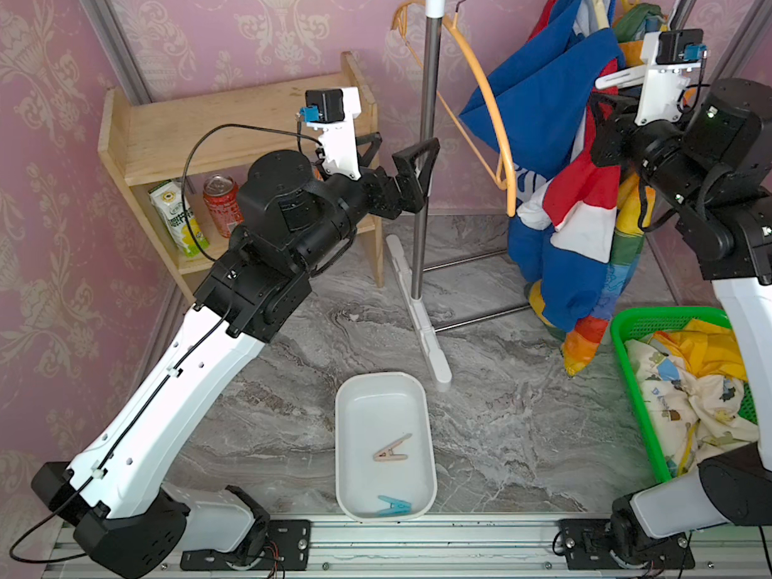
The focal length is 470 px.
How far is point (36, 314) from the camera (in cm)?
72.8
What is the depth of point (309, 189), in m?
0.399
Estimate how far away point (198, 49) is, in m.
0.931
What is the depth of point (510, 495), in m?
0.804
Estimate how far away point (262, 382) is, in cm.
93.6
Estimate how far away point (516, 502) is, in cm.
79.8
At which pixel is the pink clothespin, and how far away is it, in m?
(386, 454), 0.838 m
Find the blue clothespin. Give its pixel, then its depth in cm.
(395, 507), 78.8 cm
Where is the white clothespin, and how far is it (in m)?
(353, 449), 0.852 m
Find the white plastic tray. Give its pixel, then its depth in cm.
(386, 444), 85.2 cm
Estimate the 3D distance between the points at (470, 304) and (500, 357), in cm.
14.2
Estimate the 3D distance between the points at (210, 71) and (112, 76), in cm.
18.3
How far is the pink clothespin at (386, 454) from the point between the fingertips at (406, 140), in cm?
56.7
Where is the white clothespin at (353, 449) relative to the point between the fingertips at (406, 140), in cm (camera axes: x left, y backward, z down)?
9.0, -29.0, 49.3
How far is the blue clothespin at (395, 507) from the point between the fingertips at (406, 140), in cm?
60.7
